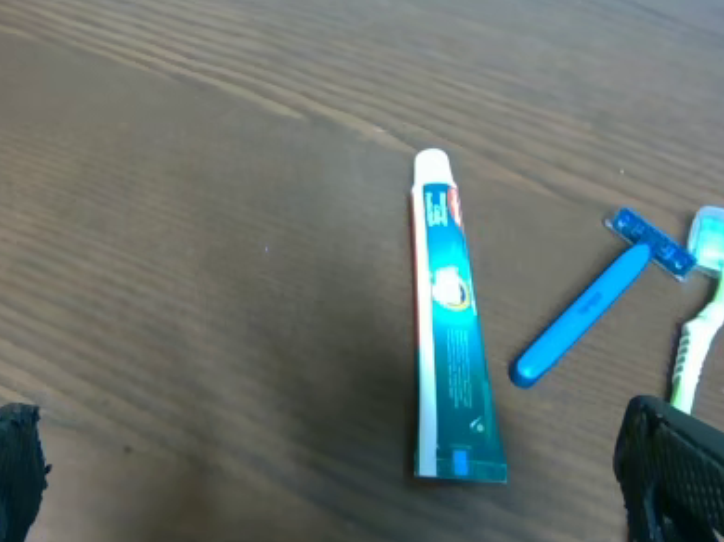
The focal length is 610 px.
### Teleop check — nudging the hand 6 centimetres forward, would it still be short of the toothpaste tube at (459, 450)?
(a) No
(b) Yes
(b)

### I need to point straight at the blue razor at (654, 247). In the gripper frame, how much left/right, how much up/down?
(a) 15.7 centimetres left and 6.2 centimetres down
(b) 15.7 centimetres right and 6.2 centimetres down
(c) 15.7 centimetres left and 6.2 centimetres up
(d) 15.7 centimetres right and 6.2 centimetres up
(b)

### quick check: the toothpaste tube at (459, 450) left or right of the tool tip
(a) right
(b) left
(a)

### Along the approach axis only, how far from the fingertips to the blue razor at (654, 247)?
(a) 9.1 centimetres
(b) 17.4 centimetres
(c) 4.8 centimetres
(b)

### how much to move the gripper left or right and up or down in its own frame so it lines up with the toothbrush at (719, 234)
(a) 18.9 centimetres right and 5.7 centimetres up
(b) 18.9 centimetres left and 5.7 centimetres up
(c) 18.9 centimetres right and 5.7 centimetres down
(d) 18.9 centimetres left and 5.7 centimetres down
(c)

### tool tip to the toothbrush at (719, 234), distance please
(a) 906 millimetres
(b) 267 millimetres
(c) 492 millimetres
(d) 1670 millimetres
(b)

